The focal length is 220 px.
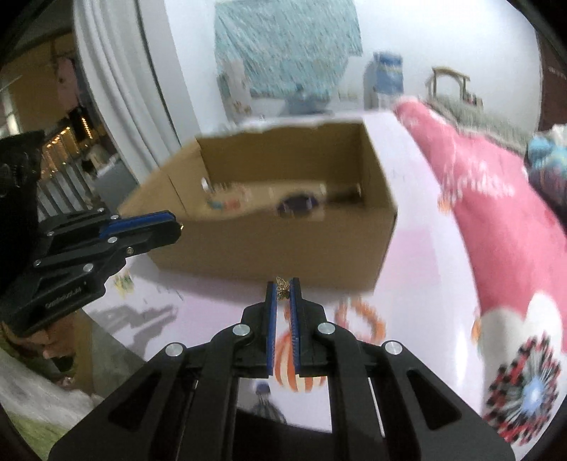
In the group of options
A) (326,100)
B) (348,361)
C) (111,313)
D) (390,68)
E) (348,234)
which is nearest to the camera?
(348,361)

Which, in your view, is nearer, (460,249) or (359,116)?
(460,249)

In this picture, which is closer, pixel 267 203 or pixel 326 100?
pixel 267 203

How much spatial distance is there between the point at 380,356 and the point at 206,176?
16.26 inches

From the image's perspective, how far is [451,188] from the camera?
280 mm

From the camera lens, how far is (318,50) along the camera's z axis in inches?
54.03

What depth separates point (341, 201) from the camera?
0.318 metres

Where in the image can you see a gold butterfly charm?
(283, 286)

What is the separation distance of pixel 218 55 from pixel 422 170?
7.132 ft

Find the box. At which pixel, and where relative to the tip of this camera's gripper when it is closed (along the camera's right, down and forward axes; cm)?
(283, 244), offset (0.1, -2.8, 4.6)

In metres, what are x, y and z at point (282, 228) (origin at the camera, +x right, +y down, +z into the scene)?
(0.001, -0.004, 0.159)

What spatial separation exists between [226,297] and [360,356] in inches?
8.02

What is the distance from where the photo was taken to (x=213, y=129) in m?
1.759

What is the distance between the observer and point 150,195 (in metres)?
0.265

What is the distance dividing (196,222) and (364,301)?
18.1cm

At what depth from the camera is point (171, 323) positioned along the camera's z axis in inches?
8.86

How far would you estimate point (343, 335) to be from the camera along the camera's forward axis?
0.241 feet

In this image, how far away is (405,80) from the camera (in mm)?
1347

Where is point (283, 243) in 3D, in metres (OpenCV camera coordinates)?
(0.002, 0.007, 0.173)
